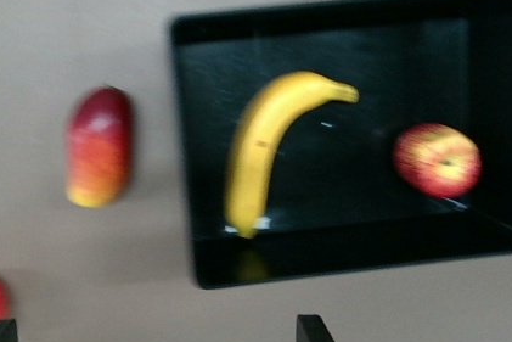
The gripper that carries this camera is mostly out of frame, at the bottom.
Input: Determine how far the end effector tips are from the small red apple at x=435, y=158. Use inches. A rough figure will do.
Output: Approx. 15 in
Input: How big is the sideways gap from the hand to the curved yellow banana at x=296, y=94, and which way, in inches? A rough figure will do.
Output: Right: 4 in
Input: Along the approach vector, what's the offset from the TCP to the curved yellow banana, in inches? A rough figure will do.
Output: Approx. 12 in
